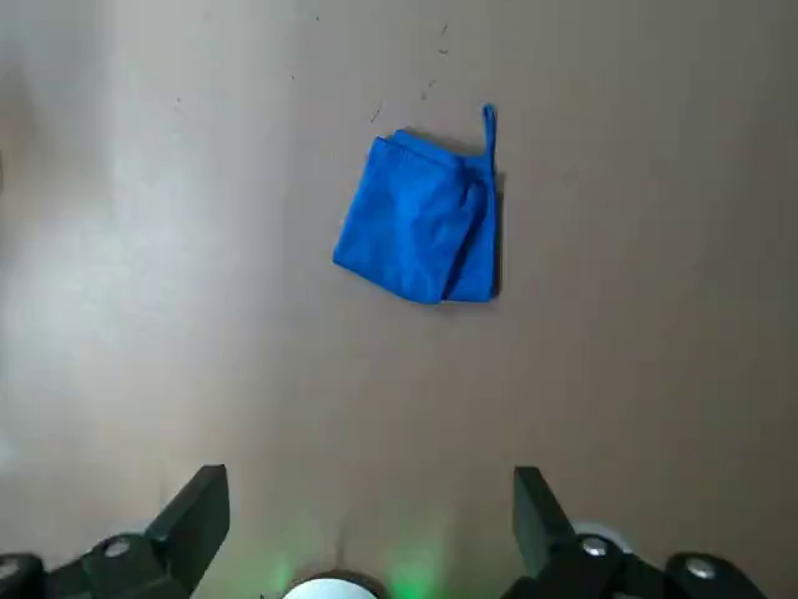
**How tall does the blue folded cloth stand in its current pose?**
1.3 in

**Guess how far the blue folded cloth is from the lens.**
18.4 in

